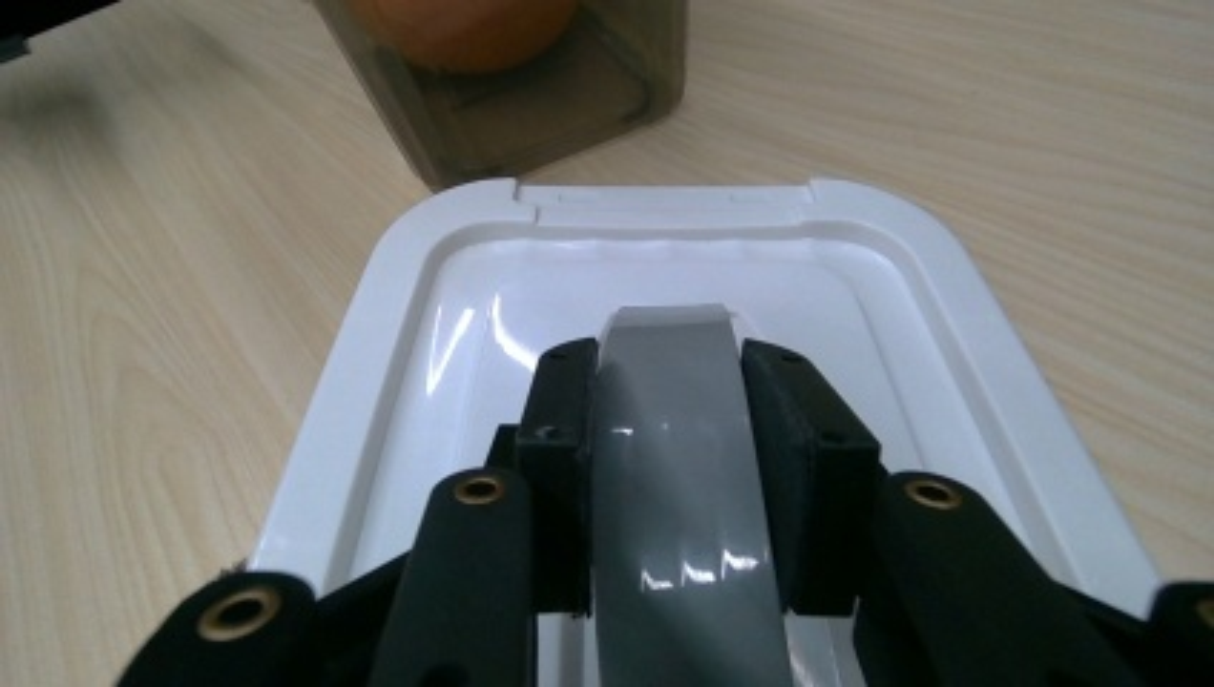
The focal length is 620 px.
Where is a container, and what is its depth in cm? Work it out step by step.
Position in the image: (488, 115)
Edges: (367, 94), (680, 94)
Size in pixels = 680 - 367 = 313 px
Actual size ≈ 12.7 cm
Depth = focal length * actual size / size in pixels = 620 * 12.7 / 313 = 25.2 cm
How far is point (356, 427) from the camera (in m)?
0.120
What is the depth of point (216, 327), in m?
0.238
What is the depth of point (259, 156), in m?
0.315
